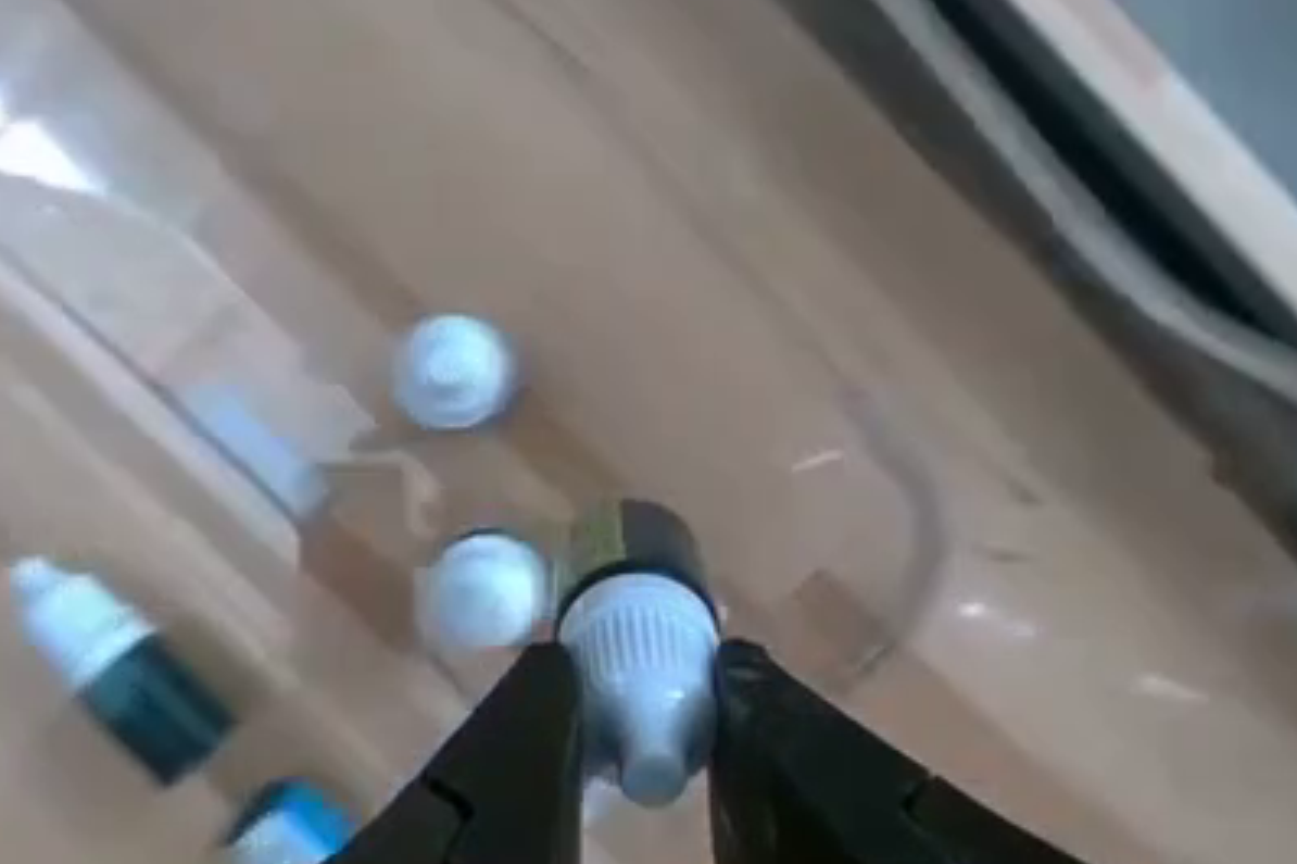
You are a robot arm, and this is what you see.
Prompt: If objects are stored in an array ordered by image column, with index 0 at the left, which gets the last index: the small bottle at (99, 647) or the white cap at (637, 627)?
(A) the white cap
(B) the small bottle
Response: A

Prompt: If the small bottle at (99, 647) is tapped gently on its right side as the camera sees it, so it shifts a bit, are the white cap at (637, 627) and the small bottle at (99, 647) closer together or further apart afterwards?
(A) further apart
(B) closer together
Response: A

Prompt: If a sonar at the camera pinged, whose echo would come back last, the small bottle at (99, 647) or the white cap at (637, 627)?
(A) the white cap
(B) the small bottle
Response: B

